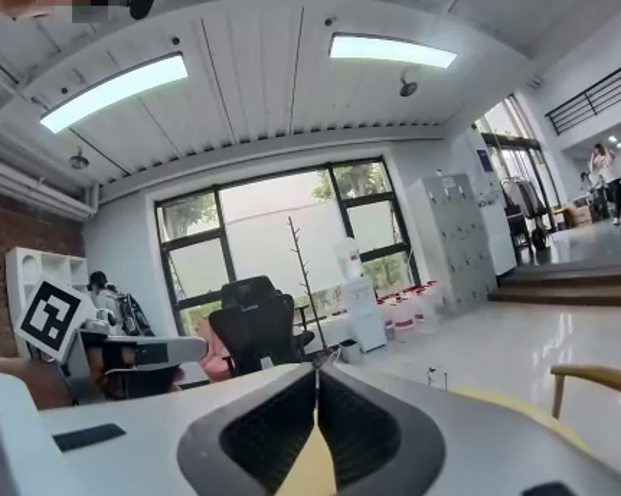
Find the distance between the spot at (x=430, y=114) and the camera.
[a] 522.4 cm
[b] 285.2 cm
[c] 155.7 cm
[b] 285.2 cm
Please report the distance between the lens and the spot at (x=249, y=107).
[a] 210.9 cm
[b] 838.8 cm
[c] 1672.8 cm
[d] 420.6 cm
[a] 210.9 cm
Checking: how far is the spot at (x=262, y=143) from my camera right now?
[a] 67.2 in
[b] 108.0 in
[b] 108.0 in
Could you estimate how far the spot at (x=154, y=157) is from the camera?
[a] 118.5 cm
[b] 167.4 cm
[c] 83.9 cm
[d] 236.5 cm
[d] 236.5 cm
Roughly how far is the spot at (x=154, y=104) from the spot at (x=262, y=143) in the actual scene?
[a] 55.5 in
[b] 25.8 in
[a] 55.5 in
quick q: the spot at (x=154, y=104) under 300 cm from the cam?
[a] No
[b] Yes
[b] Yes
